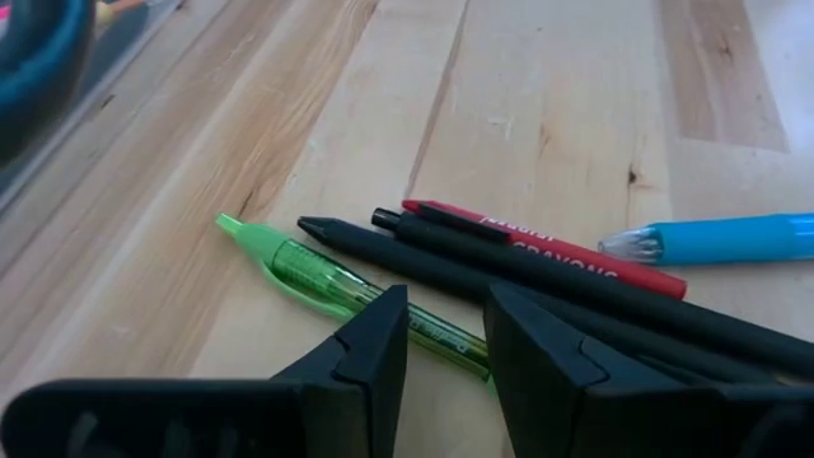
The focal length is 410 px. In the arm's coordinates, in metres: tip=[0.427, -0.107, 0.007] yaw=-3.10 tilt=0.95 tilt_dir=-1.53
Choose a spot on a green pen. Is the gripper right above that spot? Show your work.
Green pen: at (333, 279)
Going straight down, the gripper lands at: (446, 314)
Offset right in the image ≈ -0.032 m
Offset up in the image ≈ 0.009 m
Image right, in the arm's axes = (cos(yaw), sin(yaw)) = (cos(-3.10), sin(-3.10)) = (-0.999, -0.042)
Image up, in the arm's axes = (-sin(yaw), cos(yaw)) = (0.042, -0.999)
Move = offset right × image right + offset up × image up = -0.032 × (-0.999, -0.042) + 0.009 × (0.042, -0.999) = (0.032, -0.008) m
Target = tip + move = (0.427, -0.107) + (0.032, -0.008) = (0.459, -0.115) m
Distance to move = √(0.032² + (-0.008)²) = 0.033 m
Lined up (within 0.02 m)? 0.033 ≥ 0.02, so no
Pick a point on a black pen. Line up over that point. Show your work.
Black pen: at (511, 275)
Going straight down, the gripper lands at: (446, 314)
Offset right in the image ≈ 0.019 m
Offset up in the image ≈ 0.011 m
Image right, in the arm's axes = (cos(yaw), sin(yaw)) = (cos(-3.10), sin(-3.10)) = (-0.999, -0.042)
Image up, in the arm's axes = (-sin(yaw), cos(yaw)) = (0.042, -0.999)
Move = offset right × image right + offset up × image up = 0.019 × (-0.999, -0.042) + 0.011 × (0.042, -0.999) = (-0.019, -0.012) m
Target = tip + move = (0.427, -0.107) + (-0.019, -0.012) = (0.408, -0.119) m
Distance to move = √((-0.019)² + (-0.012)²) = 0.022 m
Lined up already (within 0.02 m)? 0.022 ≥ 0.02, so no
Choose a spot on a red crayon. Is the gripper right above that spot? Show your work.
Red crayon: at (558, 248)
Going straight down, the gripper lands at: (446, 314)
Offset right in the image ≈ 0.033 m
Offset up in the image ≈ 0.018 m
Image right, in the arm's axes = (cos(yaw), sin(yaw)) = (cos(-3.10), sin(-3.10)) = (-0.999, -0.042)
Image up, in the arm's axes = (-sin(yaw), cos(yaw)) = (0.042, -0.999)
Move = offset right × image right + offset up × image up = 0.033 × (-0.999, -0.042) + 0.018 × (0.042, -0.999) = (-0.032, -0.019) m
Target = tip + move = (0.427, -0.107) + (-0.032, -0.019) = (0.395, -0.126) m
Distance to move = √((-0.032)² + (-0.019)²) = 0.037 m
Lined up (within 0.02 m)? 0.037 ≥ 0.02, so no
